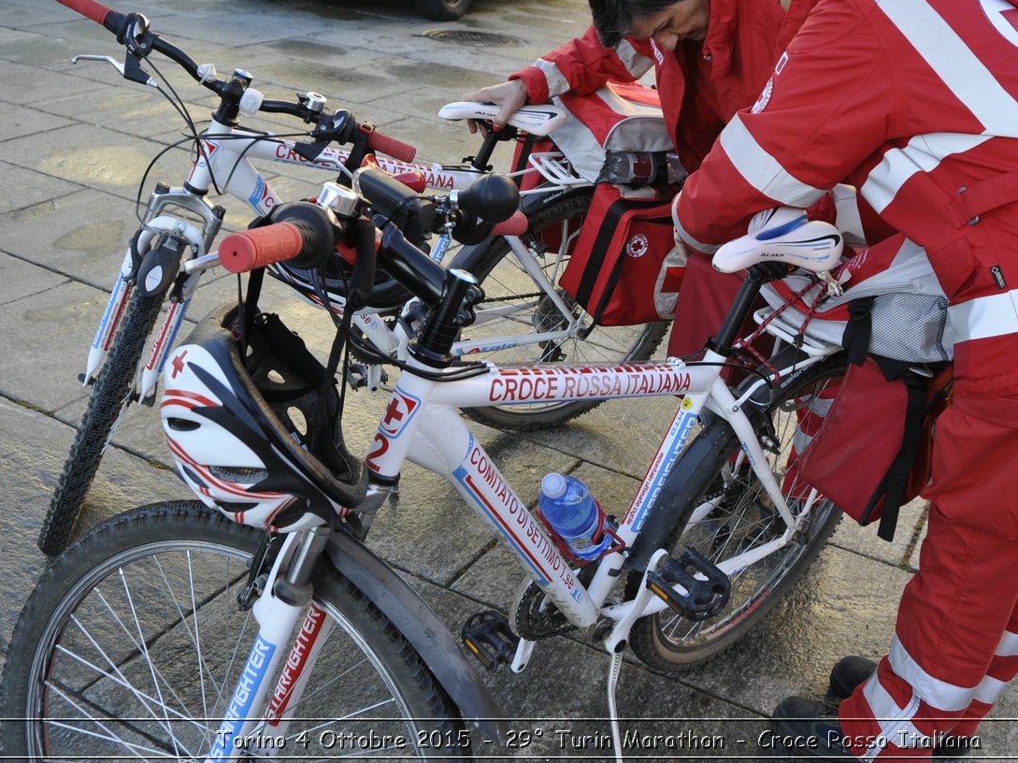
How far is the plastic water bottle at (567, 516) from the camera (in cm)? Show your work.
Edges: (545, 475), (600, 556)
Physical size ≈ 19.2 cm
Size in pixels = √((600 − 545)² + (556 − 475)²) = 98 px
Focal length ≈ 1110 px
Distance = focal length × physical size / size in pixels = 1110 × 19.2 / 98 = 217.5 cm
